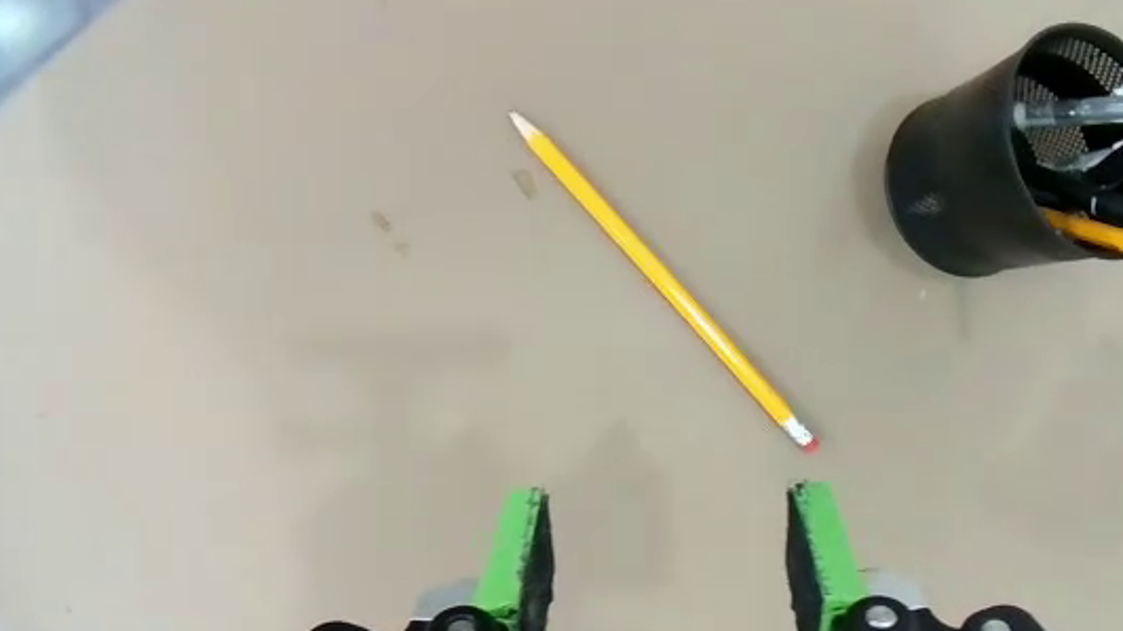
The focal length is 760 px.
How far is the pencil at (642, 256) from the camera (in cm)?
30.3
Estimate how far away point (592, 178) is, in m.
0.298
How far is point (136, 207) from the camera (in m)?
0.277
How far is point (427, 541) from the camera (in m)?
0.291
